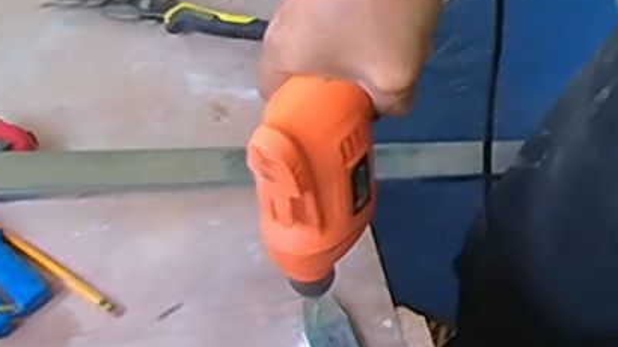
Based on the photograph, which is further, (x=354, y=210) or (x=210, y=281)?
(x=210, y=281)

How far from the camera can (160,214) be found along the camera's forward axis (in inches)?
27.68

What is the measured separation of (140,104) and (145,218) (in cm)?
12.6

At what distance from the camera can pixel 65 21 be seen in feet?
2.738

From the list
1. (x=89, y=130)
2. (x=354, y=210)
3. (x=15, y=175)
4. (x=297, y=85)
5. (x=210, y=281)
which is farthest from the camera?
(x=89, y=130)

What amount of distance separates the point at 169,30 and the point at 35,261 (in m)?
0.262

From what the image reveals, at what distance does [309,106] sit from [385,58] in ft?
0.158

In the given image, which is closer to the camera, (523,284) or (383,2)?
(383,2)

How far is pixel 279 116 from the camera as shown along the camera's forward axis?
17.39 inches

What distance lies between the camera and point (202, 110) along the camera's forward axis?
778 mm

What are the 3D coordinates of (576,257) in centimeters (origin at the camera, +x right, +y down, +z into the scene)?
(22.0, 6.9, 70.0)

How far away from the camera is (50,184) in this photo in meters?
0.623

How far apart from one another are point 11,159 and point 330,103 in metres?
0.279

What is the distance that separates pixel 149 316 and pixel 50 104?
0.240 metres

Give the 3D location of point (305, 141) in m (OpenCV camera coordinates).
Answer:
(-0.002, -0.017, 0.442)

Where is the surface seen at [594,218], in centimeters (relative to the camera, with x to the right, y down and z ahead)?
(22.1, 3.4, 65.8)

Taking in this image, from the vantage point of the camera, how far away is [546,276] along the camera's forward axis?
2.522 ft

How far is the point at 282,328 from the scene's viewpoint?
65.9 centimetres

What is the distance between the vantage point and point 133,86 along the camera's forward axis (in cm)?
79.4

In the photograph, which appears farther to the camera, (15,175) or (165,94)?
(165,94)

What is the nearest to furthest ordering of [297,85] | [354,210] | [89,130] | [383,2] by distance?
[383,2]
[297,85]
[354,210]
[89,130]

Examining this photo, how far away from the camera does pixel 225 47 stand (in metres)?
0.830

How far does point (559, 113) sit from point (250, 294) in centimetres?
29.0
